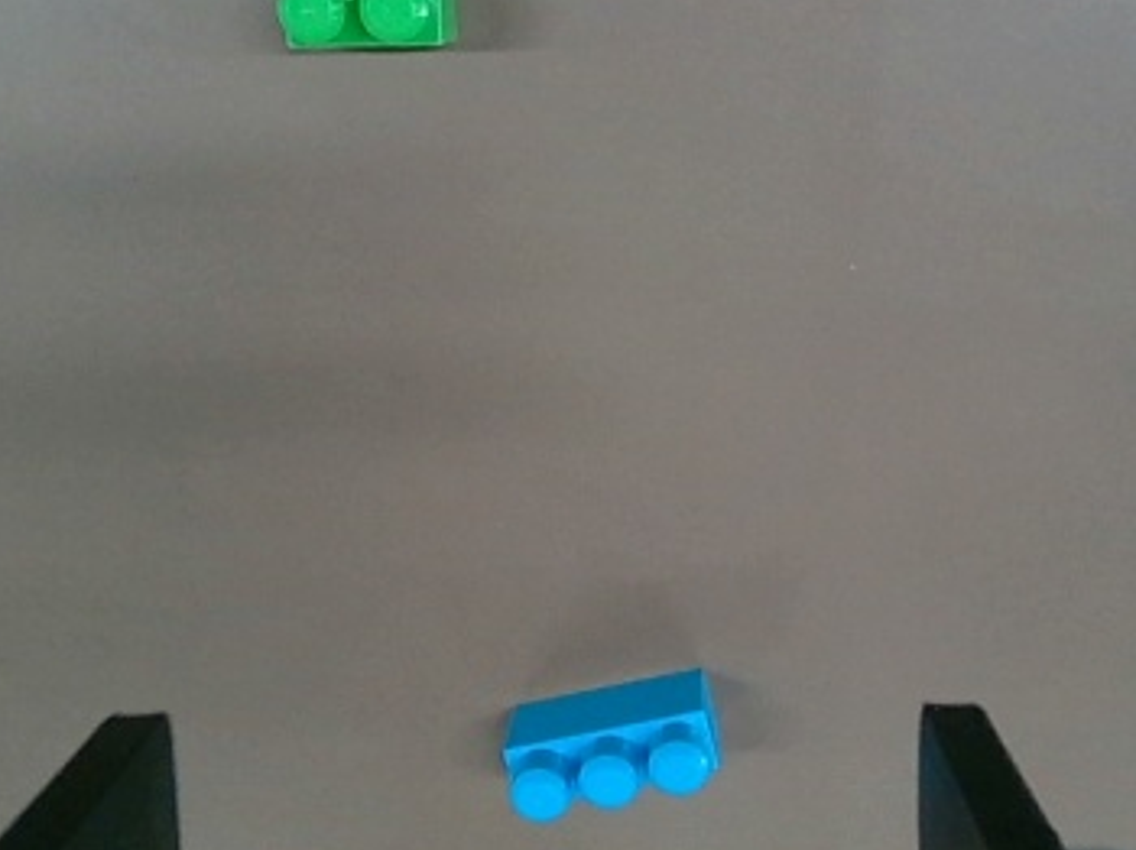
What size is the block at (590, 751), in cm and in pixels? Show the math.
True size ≈ 9.7 cm
Endpoints: (507, 769), (717, 725)
Size in pixels = √((717 - 507)² + (769 - 725)²) = 215 px
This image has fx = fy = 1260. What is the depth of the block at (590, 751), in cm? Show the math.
Depth = focal length · true size / size in pixels = 1260 · 9.7 / 215 = 56.8 cm
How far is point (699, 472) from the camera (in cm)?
57.9
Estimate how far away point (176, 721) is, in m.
0.612
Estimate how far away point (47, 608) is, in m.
0.602
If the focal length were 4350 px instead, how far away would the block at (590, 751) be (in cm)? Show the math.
Depth = focal length · true size / size in pixels = 4350 · 9.7 / 215 = 196.3 cm
